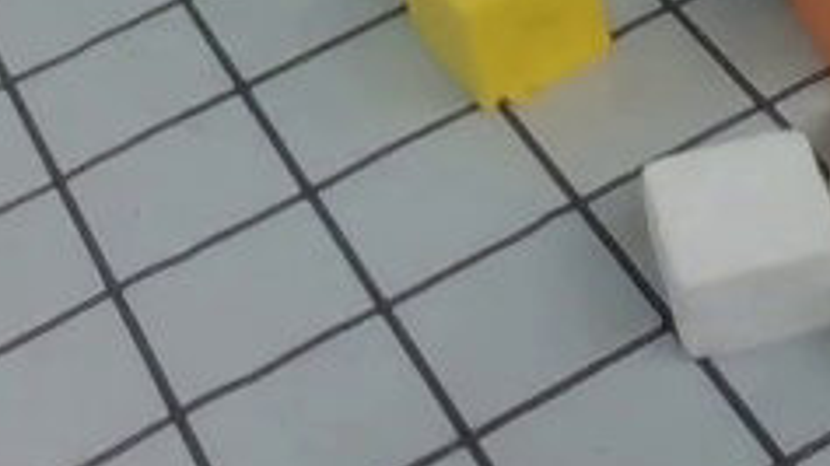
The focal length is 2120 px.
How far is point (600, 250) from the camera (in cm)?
45.7
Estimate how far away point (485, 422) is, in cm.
43.1
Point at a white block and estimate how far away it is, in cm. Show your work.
Pixel: (744, 229)
Endpoints: (721, 145), (773, 338)
Span in pixels = √((773 − 721)² + (338 − 145)²) = 200 px
Real span ≈ 3.9 cm
Depth = focal length × real span / span in pixels = 2120 × 3.9 / 200 = 41.3 cm
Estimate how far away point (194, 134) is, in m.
0.513
